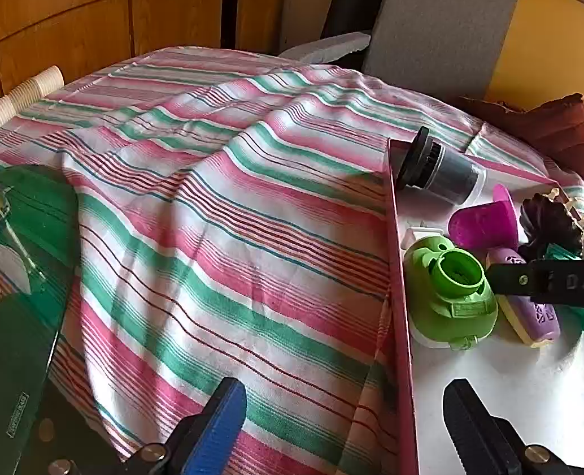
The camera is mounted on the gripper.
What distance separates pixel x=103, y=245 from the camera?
222mm
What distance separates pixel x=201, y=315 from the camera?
197mm
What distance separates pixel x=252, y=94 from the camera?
450mm
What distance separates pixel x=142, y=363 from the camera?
173mm
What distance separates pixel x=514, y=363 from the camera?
169mm
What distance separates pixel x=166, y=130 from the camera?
376mm
